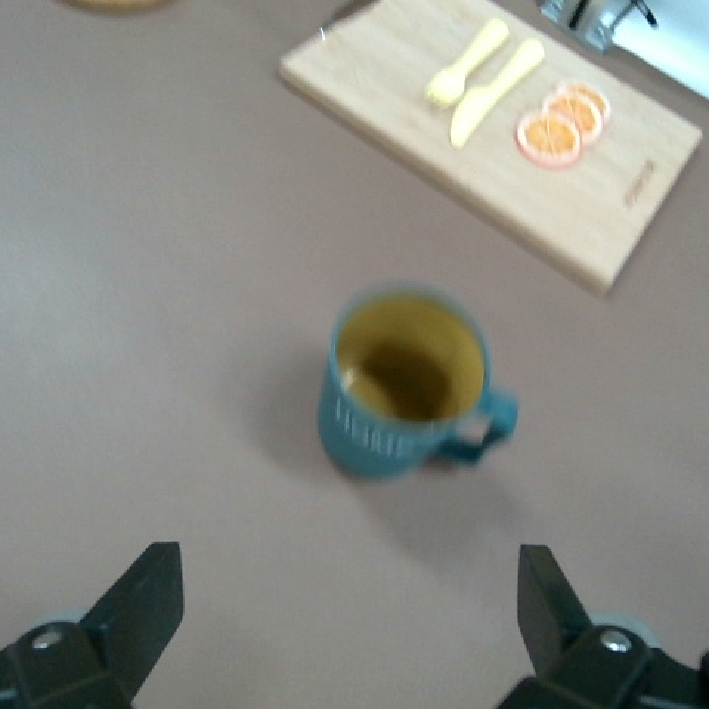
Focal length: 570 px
Depth reading at the bamboo cutting board at pixel (582,214)? Use mm. No need to be exact. -> 463
In the wrist view, how should the gripper be shifted to sit in line with the cup at pixel (405,384)? Use mm. No need to be exact. -> right: 23, up: 29
How much reach is still needed along the approach axis to get level with the cup at pixel (405,384)? Use mm. No need to be exact. -> 208
Operator question: how far should I jog the arm left/right and up/down to center on the bamboo cutting board at pixel (582,214)? Use mm. No need to be exact. -> right: 170, up: 154
